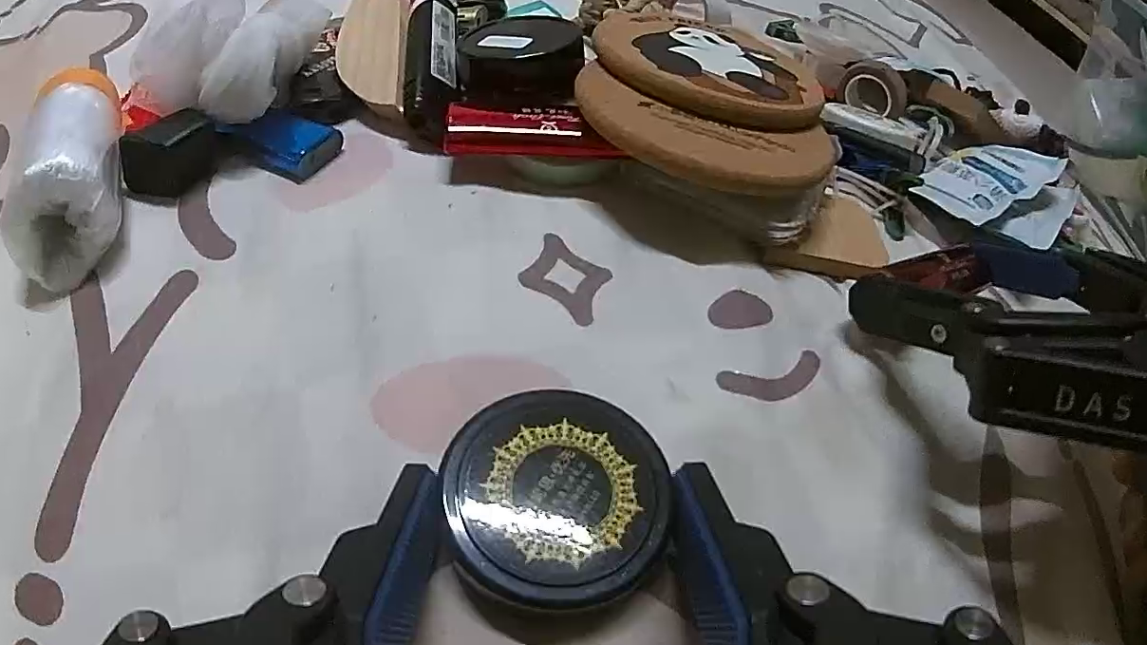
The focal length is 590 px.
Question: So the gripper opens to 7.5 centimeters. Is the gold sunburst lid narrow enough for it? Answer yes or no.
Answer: yes

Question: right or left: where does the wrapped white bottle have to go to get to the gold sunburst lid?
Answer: right

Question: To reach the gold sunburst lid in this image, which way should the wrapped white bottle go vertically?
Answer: down

